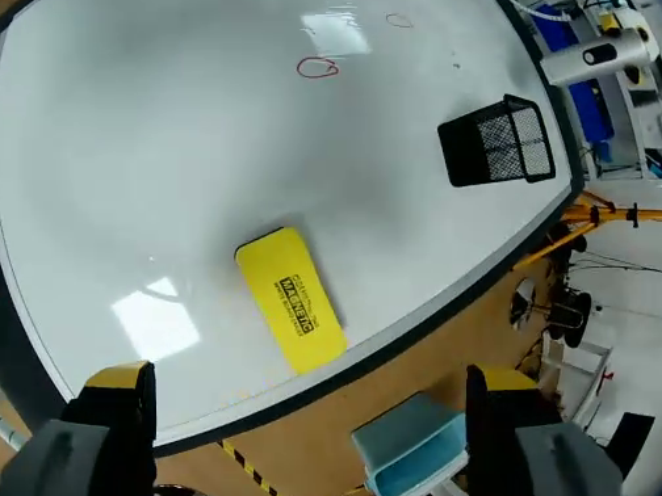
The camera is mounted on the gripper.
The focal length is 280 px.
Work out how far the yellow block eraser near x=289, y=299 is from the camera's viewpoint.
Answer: 19.2 centimeters
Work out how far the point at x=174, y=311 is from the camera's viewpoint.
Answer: 18.7 centimeters
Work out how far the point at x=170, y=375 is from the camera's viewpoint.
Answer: 18.6 centimeters
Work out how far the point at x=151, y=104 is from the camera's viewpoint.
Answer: 16.8 centimeters
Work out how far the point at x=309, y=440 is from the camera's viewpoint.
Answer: 109.6 centimeters
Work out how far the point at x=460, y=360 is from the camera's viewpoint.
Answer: 139.7 centimeters
